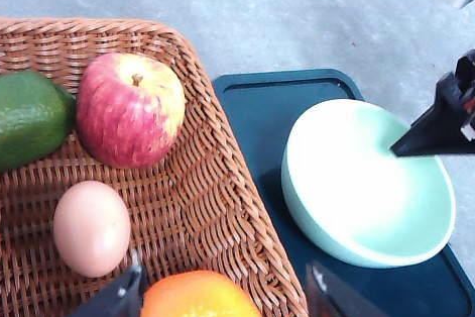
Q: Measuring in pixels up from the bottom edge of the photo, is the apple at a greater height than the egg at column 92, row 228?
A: Yes.
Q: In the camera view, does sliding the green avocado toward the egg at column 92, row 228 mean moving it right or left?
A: Right.
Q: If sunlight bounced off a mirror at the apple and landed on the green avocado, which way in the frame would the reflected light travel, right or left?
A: Left.
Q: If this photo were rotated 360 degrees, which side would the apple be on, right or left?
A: Left.
